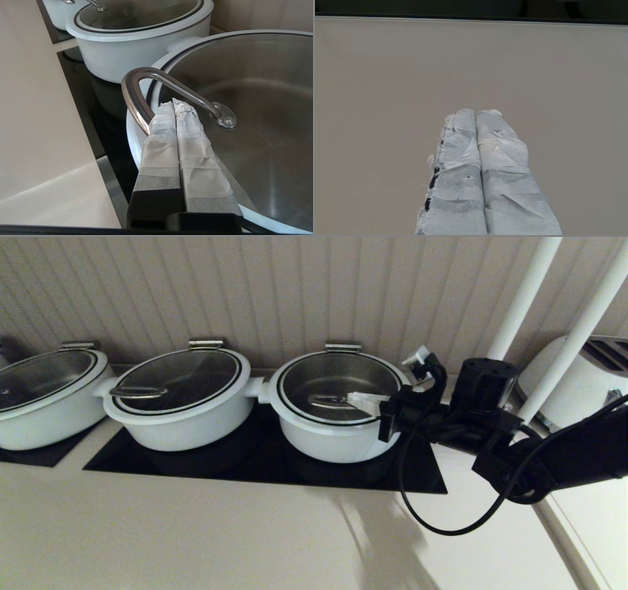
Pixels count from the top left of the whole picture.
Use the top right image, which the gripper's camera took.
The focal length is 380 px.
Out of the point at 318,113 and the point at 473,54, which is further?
the point at 473,54

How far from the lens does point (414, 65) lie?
0.349 meters

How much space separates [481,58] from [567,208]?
0.168 metres

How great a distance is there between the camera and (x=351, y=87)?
32.8 centimetres

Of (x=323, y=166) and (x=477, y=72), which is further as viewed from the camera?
(x=477, y=72)

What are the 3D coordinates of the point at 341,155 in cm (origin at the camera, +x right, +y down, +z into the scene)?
(-9.9, 2.9, 27.6)

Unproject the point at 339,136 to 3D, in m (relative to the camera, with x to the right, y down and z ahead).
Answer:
(-0.105, 0.015, 0.288)

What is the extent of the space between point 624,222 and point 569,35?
0.677 feet

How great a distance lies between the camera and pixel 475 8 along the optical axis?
16.36 inches

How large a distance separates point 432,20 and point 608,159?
22.9cm

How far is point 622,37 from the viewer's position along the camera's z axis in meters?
0.387

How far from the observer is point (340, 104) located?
0.314 meters

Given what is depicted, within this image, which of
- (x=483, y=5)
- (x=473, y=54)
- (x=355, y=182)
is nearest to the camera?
(x=355, y=182)

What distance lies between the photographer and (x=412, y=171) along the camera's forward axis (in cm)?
26.7

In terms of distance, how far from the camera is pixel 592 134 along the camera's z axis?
0.298 m

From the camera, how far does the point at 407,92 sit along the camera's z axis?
325mm

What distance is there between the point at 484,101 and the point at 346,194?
136mm

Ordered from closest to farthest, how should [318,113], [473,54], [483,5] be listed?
[318,113] → [473,54] → [483,5]

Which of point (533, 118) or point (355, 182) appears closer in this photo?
point (355, 182)

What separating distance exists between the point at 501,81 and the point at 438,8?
131 mm

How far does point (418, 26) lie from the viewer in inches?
15.48

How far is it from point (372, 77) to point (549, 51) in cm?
17.0

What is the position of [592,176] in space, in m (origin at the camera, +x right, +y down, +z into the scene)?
(0.085, 0.042, 0.270)
